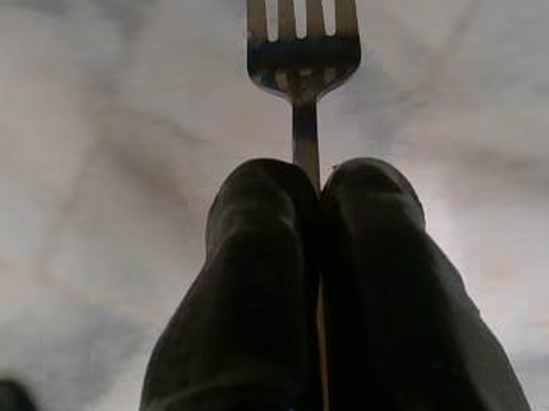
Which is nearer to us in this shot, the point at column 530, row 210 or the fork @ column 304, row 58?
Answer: Going with the fork @ column 304, row 58.
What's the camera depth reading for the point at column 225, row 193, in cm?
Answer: I'd estimate 9.0 centimetres.
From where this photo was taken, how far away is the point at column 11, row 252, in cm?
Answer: The point at column 11, row 252 sits about 61.1 centimetres away.
